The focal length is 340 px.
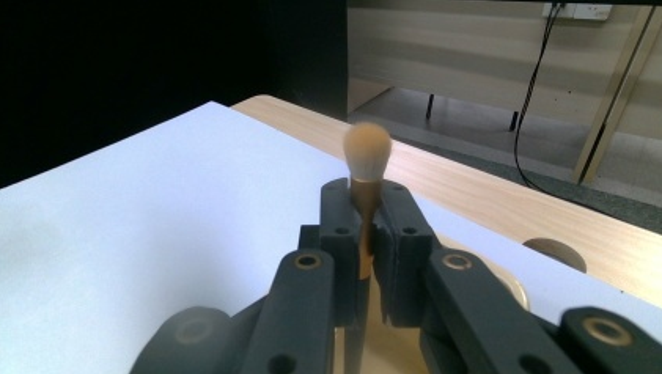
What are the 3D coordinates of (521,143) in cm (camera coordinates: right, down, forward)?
(86.7, -19.7, 154.9)

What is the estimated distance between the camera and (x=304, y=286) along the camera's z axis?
6.1 centimetres

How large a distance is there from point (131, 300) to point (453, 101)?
1998 millimetres

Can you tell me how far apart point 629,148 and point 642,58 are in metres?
0.594

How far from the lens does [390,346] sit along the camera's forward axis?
202 millimetres

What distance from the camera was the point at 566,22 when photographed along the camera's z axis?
1065 millimetres

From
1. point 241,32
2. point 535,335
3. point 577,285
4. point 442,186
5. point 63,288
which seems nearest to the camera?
point 535,335

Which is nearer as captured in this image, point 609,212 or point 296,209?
point 296,209

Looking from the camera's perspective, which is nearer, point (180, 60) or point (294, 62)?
point (180, 60)

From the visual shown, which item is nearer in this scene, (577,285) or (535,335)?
(535,335)

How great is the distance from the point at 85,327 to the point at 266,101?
0.449 metres

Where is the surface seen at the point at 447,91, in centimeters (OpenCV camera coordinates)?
(49.5, -40.5, 144.9)

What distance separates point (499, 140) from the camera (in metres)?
1.614

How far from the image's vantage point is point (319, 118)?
0.544m

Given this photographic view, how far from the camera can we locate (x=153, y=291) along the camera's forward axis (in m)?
0.282

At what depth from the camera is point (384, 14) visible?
4.769ft

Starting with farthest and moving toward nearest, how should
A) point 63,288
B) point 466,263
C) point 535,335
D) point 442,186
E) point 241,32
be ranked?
point 241,32 → point 442,186 → point 63,288 → point 466,263 → point 535,335

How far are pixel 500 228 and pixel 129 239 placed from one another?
35.9 centimetres

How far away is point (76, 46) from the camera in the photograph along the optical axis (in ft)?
2.607

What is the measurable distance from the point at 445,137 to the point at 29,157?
1.571 m

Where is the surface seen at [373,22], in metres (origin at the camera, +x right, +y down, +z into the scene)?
(0.188, -0.727, 1.503)

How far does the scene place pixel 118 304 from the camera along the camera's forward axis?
0.903 ft

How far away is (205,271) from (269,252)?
57 mm
